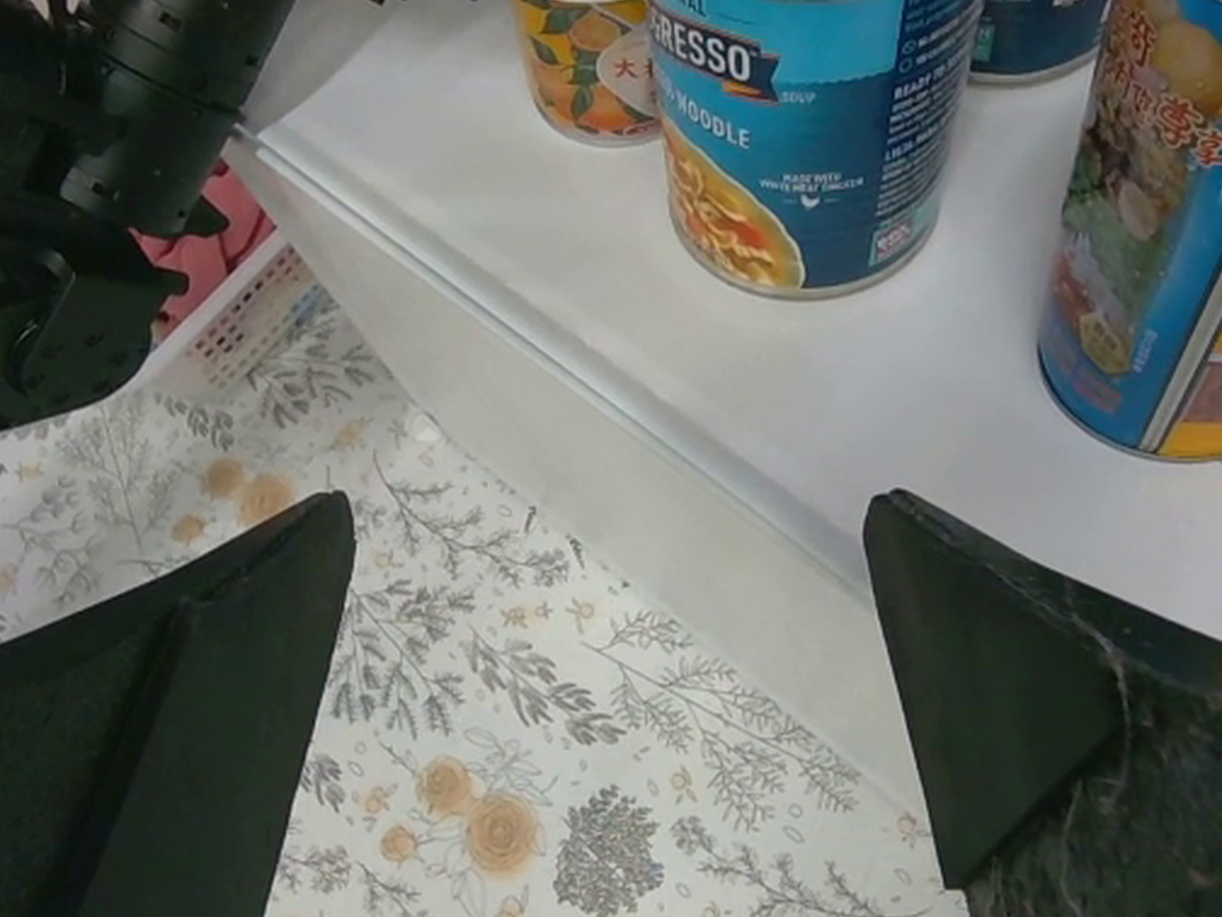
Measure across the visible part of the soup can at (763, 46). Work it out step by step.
Physical size: about 7.5 cm
Endpoints: (651, 46), (971, 46)
Size in the image = 971 - 651 = 320 px
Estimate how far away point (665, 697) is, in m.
0.527
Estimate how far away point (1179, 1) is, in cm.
15.1
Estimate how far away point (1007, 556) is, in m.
0.110
